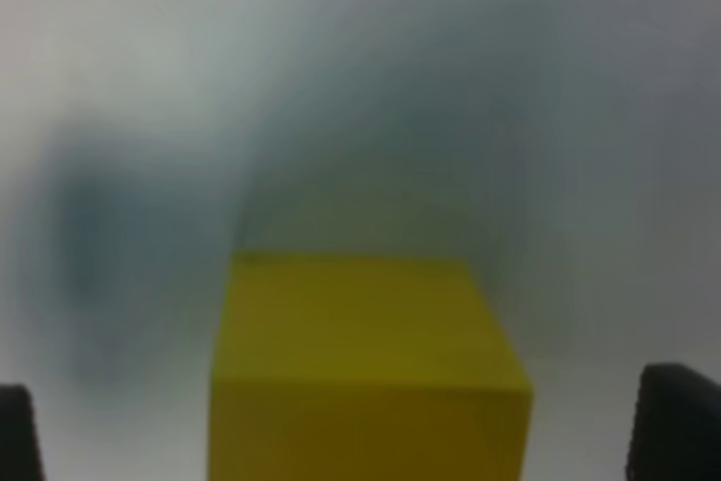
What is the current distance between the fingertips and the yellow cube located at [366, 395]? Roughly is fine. The yellow cube located at [366, 395] lies roughly 1 in from the fingertips.
